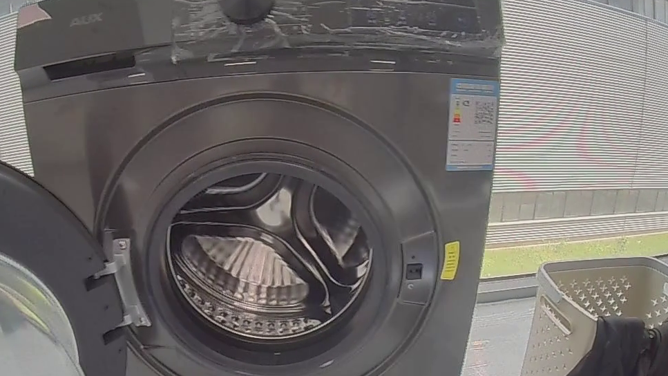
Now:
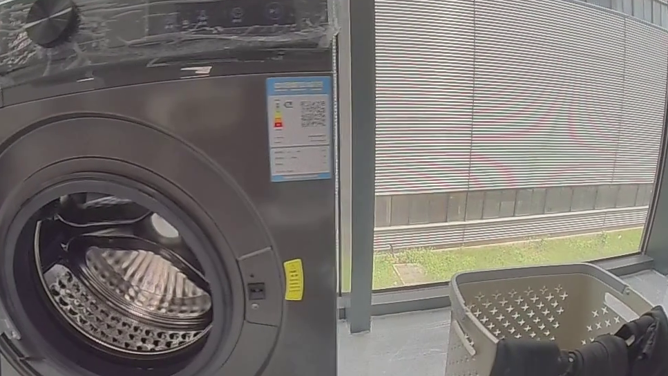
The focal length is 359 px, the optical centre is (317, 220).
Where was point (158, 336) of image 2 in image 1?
[276, 322]
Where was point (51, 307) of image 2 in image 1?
[179, 295]
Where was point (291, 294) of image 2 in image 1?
[446, 274]
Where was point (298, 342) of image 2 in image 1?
[441, 320]
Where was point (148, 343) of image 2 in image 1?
[269, 329]
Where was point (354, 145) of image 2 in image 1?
hidden
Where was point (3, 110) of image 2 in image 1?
[173, 83]
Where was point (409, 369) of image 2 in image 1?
[481, 357]
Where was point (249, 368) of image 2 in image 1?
[391, 347]
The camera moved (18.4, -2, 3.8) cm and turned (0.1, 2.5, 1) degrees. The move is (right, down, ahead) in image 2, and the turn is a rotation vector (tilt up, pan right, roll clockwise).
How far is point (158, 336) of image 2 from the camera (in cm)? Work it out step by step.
Match in image 1: (276, 322)
Lens distortion: too large to triangulate
Depth ≈ 58.7 cm
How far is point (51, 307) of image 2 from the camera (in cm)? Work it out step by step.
Match in image 1: (179, 295)
Lens distortion: too large to triangulate
Depth ≈ 47.4 cm
